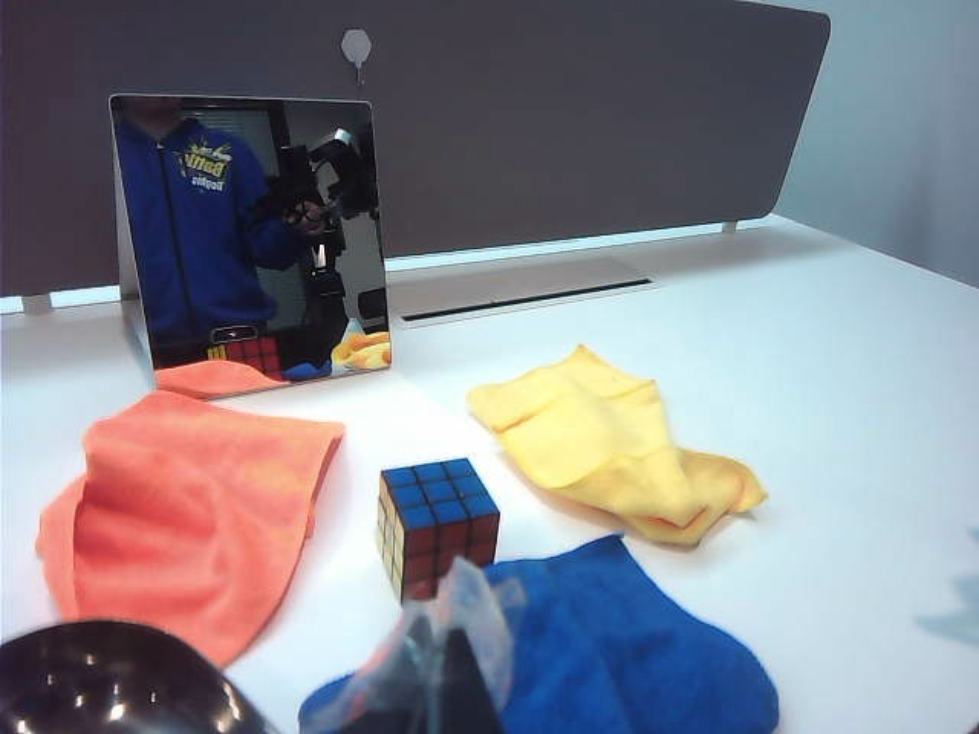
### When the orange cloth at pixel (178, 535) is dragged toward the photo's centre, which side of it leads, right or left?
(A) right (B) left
A

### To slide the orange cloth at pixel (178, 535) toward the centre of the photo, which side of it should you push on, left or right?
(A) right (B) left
B

